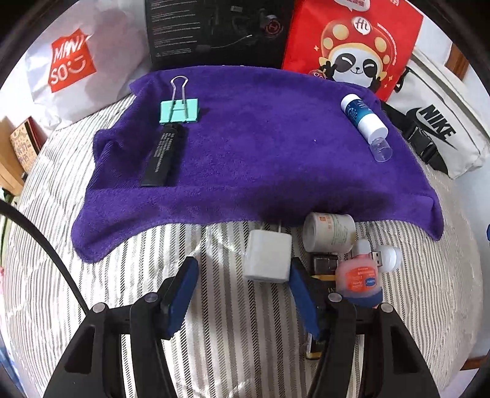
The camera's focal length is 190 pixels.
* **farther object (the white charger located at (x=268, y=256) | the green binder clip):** the green binder clip
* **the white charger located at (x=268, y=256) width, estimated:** 1.1 inches
